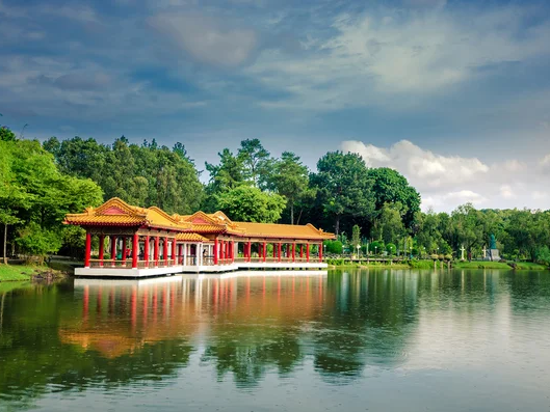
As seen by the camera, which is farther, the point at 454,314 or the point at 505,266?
the point at 505,266

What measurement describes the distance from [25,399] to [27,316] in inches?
408

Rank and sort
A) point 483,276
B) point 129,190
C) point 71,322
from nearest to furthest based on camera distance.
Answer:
point 71,322, point 483,276, point 129,190

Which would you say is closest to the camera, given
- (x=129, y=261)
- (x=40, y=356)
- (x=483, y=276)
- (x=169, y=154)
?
(x=40, y=356)

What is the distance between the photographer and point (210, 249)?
2071 inches

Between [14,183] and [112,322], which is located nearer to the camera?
[112,322]

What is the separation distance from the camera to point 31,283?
1316 inches

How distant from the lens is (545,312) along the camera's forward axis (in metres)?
23.7

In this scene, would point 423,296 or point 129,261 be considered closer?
point 423,296

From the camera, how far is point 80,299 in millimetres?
24849

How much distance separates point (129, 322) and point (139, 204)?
155 feet

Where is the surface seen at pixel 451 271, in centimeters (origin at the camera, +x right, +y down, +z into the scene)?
(1999, 741, 6502)

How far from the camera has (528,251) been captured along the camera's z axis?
7841 cm

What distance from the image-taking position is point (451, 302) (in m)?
27.3

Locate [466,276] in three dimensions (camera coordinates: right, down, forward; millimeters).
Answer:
(17717, 6549, 53233)

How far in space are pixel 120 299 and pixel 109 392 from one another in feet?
51.4

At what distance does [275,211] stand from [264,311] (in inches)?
1969

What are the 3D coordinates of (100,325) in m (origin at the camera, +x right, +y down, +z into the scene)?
(-5.24, 3.58, 17.36)

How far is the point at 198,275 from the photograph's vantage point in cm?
4460

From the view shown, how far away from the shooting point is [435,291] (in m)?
34.6

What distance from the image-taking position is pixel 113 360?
41.0 ft

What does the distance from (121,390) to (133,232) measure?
2796cm

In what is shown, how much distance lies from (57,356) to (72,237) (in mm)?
33475
